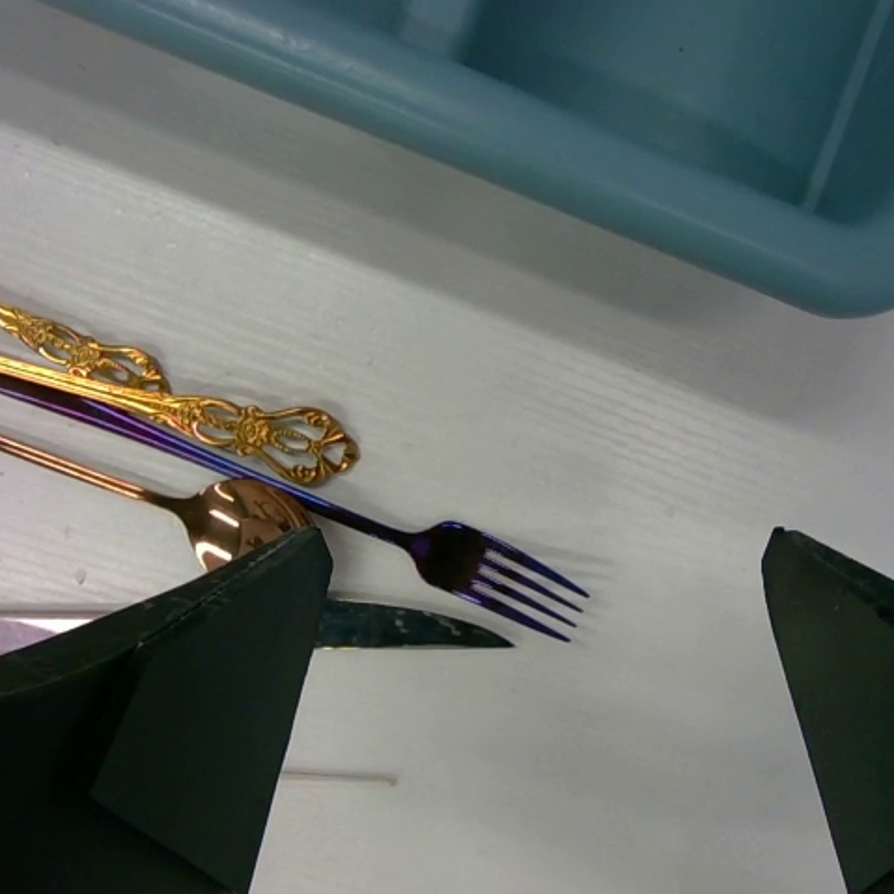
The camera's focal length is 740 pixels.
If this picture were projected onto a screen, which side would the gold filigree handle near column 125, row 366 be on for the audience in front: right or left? left
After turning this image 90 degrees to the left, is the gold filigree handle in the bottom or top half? bottom
